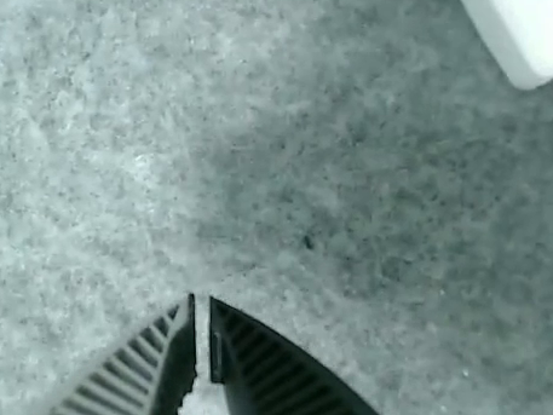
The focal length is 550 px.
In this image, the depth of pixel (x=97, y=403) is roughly 87 mm.
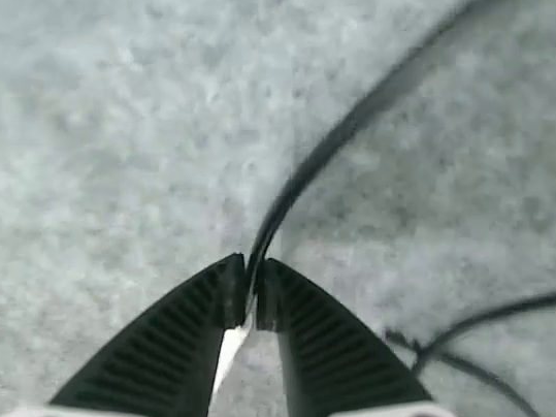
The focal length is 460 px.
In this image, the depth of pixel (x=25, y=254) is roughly 151 mm.
